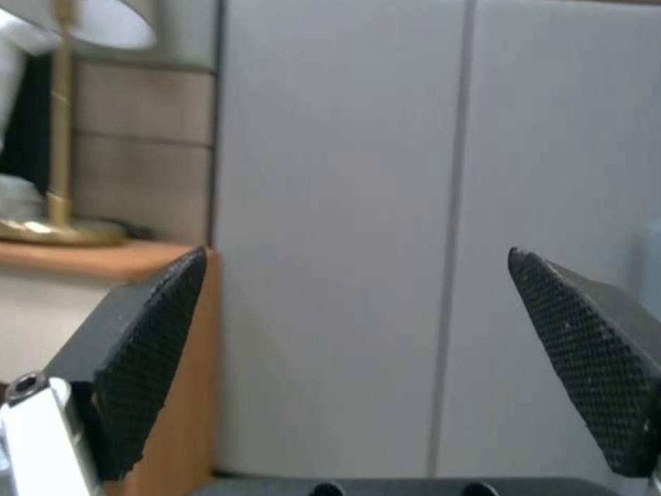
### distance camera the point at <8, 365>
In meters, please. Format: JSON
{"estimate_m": 0.509}

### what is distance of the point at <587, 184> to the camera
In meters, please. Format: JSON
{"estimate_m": 0.738}

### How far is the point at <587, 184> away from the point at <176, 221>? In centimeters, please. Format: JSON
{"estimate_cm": 91.4}

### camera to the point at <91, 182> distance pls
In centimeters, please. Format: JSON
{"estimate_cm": 80.8}

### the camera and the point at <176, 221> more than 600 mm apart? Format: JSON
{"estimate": true}

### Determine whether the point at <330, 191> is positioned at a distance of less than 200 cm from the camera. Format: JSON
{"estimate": true}

